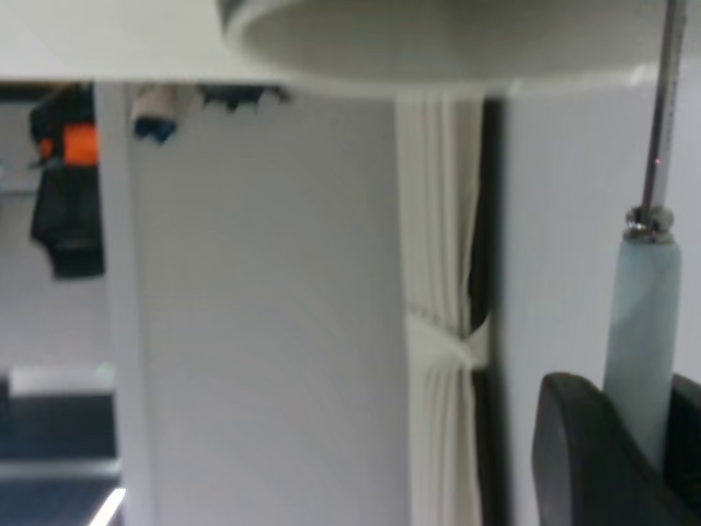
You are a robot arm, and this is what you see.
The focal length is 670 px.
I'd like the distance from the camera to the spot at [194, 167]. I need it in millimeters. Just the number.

1495

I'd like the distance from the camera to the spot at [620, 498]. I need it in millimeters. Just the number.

86

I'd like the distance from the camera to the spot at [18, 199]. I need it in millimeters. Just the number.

3881

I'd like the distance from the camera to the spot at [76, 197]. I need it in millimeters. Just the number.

3123

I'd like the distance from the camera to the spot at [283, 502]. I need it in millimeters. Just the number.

1530

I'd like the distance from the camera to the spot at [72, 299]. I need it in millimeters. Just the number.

3907

